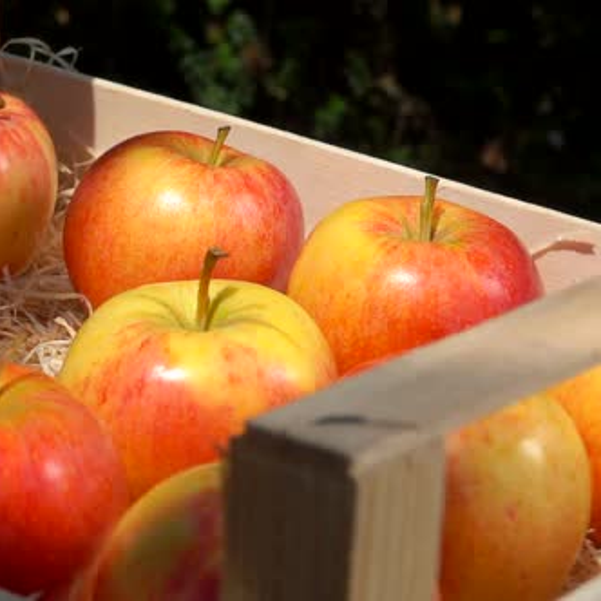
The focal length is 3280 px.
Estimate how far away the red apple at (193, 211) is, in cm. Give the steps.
Endpoints: (64, 217), (303, 217)
Real size ≈ 7.7 cm
Size in pixels = 303 − 64 = 239 px
Depth = focal length × real size ÷ size in pixels = 3280 × 7.7 ÷ 239 = 105.7 cm
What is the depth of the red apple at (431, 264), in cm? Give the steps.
Endpoints: (301, 306), (507, 227)
Real size ≈ 6.7 cm
Size in pixels = √((507 − 301)² + (306 − 227)²) = 221 px
Depth = focal length × real size ÷ size in pixels = 3280 × 6.7 ÷ 221 = 99.4 cm
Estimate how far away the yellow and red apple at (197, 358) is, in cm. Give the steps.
Endpoints: (97, 419), (290, 298)
Real size ≈ 6.5 cm
Size in pixels = √((290 − 97)² + (419 − 298)²) = 228 px
Depth = focal length × real size ÷ size in pixels = 3280 × 6.5 ÷ 228 = 93.5 cm
